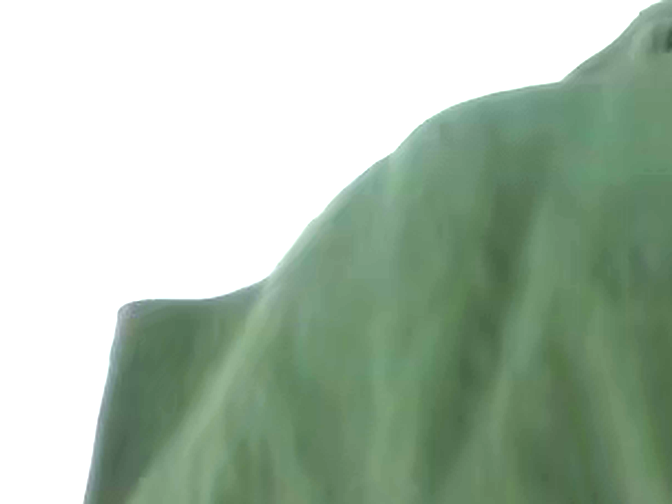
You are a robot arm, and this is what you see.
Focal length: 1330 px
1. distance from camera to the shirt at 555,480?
23.3 cm
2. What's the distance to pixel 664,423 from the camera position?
22.0 cm
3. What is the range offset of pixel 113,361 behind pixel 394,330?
12.4 cm
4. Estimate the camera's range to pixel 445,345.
26.7 cm
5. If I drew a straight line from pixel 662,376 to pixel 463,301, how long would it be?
5.5 cm
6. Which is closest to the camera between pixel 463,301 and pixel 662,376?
Pixel 662,376
